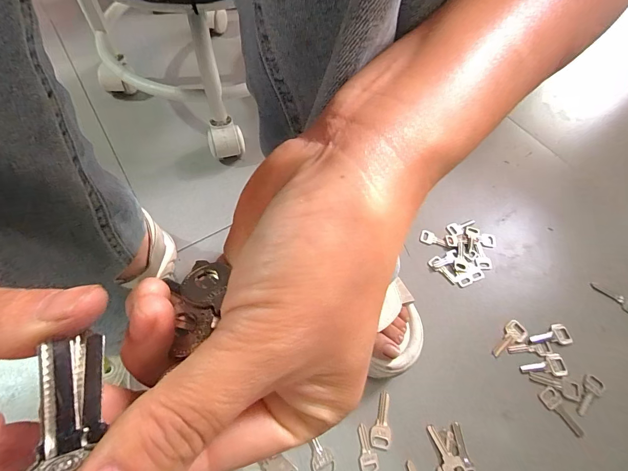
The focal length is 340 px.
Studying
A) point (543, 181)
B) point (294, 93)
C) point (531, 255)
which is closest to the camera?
point (294, 93)

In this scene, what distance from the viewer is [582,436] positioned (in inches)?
13.57

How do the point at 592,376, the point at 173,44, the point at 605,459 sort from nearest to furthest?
the point at 605,459 → the point at 592,376 → the point at 173,44

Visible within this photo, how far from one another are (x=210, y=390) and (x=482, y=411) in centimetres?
37.6

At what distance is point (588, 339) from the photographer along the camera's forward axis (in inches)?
15.48

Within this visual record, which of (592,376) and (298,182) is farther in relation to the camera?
(592,376)

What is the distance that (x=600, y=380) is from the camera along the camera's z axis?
37.3 cm

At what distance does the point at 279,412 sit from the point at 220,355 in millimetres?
30

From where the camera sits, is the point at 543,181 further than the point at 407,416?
Yes

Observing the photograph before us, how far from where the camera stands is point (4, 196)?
18.8 cm

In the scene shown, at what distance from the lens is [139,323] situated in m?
0.092

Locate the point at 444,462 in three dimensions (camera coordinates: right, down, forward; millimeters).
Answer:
(128, 222, 328)

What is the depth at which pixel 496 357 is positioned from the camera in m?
0.384

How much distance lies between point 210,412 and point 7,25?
18.3 centimetres

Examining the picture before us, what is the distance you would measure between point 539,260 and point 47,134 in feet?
1.744

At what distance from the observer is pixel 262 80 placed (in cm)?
19.2

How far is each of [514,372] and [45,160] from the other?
1.520 ft

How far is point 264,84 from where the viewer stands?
0.638 feet

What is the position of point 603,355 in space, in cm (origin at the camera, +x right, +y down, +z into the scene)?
(33.0, 13.7, 38.3)

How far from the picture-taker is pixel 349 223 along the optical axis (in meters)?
0.081

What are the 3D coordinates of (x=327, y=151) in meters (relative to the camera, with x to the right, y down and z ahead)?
(0.004, -0.023, 0.094)

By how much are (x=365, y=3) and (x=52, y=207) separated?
0.218 meters
